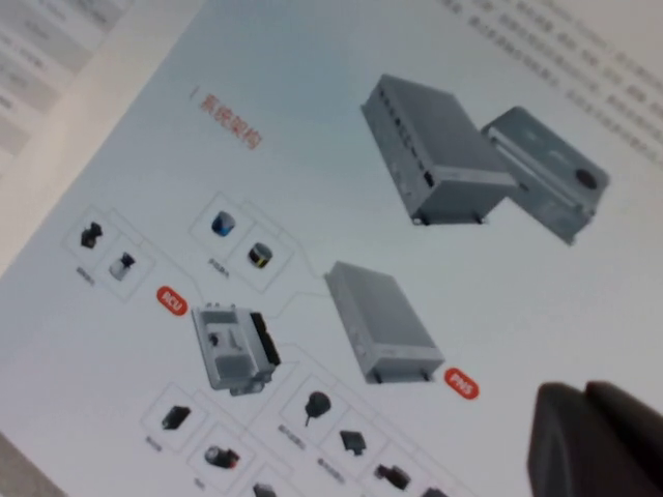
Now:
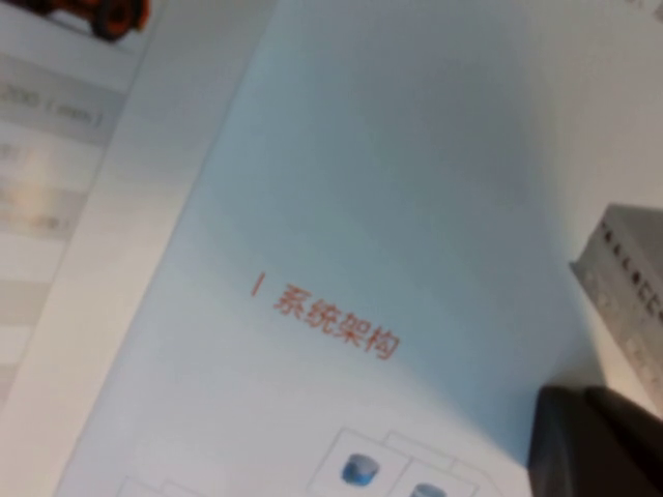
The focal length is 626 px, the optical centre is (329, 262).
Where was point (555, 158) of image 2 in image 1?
out of view
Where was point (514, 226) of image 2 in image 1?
out of view
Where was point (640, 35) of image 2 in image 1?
out of view
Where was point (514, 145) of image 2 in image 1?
out of view
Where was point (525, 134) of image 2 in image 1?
out of view
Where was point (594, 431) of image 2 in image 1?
on the gripper
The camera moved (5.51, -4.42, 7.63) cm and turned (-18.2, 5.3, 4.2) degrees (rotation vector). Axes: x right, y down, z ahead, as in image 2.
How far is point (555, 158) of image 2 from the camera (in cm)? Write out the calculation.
In image 1: out of view, so can't triangulate
Depth by eye: about 10.7 cm
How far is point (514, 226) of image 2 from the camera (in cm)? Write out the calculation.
In image 1: out of view, so can't triangulate
Depth by eye: about 11.0 cm
